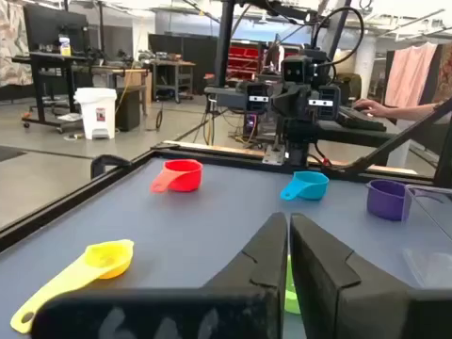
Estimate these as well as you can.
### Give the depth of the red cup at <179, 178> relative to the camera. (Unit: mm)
The distance from the camera to the red cup at <179, 178> is 582 mm.

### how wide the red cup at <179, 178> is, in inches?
The true width of the red cup at <179, 178> is 3.5 in.

